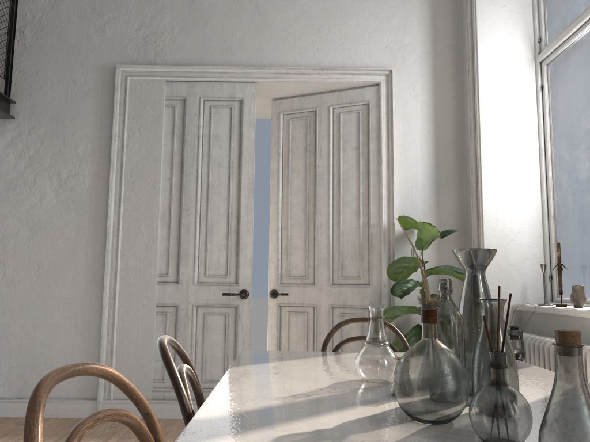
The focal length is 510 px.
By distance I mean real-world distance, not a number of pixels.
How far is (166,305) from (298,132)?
6.36ft

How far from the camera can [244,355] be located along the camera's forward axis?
80.8 inches

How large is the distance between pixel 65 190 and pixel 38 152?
41 cm

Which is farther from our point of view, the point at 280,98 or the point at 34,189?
the point at 280,98

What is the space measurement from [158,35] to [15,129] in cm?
146

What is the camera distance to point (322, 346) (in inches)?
89.7

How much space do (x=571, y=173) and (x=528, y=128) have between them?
1.88 feet

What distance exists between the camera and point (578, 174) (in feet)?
11.6

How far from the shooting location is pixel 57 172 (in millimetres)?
4310

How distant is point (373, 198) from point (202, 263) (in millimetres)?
1541

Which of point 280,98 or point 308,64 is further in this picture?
point 280,98

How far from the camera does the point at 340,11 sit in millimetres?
4508

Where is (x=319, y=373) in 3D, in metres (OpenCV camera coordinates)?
(0.08, 0.48, 1.64)

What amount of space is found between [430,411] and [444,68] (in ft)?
13.1

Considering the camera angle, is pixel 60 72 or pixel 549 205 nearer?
pixel 549 205

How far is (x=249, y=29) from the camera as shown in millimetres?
4480

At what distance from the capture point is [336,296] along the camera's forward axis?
14.4ft

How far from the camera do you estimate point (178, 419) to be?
13.3 ft

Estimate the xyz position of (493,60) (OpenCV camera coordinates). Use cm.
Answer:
(159, -132, 408)

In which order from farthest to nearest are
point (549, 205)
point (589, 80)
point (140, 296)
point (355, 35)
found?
point (355, 35) > point (140, 296) > point (549, 205) > point (589, 80)

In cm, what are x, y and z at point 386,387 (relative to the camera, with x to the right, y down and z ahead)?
(26, 45, 143)

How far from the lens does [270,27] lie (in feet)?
14.7

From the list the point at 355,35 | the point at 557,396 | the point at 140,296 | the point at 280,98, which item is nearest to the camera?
the point at 557,396
